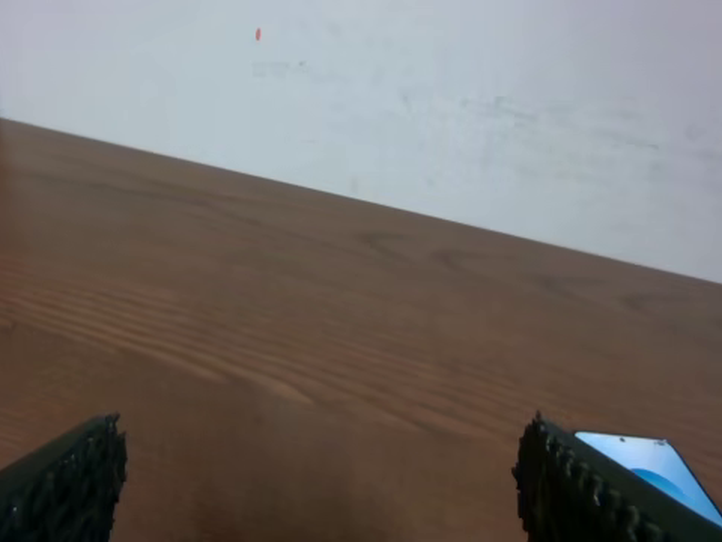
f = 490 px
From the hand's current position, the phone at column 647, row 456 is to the right.
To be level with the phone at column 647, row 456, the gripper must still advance 165 millimetres.
